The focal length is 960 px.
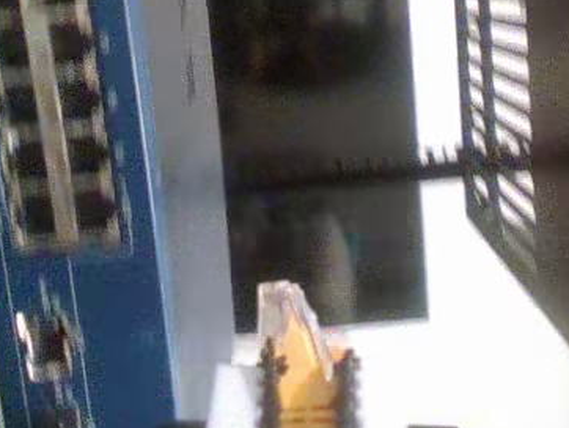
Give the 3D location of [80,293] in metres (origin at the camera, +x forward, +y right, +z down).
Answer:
(0.253, -0.053, 0.021)

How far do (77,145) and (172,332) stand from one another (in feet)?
0.186

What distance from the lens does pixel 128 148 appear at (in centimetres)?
24.6

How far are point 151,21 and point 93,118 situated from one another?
0.150 feet

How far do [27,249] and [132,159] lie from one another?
35mm

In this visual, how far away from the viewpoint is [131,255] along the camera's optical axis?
253 mm

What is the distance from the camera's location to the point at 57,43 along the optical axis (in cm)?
23.8

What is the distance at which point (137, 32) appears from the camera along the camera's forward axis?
250 millimetres

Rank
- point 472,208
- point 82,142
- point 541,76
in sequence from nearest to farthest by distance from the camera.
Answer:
point 82,142, point 541,76, point 472,208

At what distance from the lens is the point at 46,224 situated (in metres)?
0.248

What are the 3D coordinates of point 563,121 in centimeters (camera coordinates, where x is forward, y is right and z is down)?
(40.2, 11.8, -3.9)

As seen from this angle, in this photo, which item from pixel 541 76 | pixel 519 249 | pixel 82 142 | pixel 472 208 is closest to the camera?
pixel 82 142

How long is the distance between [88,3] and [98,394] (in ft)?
0.337

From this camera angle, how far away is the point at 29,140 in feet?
0.795

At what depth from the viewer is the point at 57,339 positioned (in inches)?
10.07

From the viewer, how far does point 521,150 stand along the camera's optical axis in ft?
1.587

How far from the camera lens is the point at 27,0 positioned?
23.5 centimetres

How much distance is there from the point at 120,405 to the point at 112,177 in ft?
0.205

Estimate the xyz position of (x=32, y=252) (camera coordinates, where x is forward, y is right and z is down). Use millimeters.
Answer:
(249, -65, 10)

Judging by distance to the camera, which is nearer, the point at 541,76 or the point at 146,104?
the point at 146,104

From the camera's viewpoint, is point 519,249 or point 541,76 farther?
point 519,249

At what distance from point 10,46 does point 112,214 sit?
49 mm

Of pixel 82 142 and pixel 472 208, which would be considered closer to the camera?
pixel 82 142
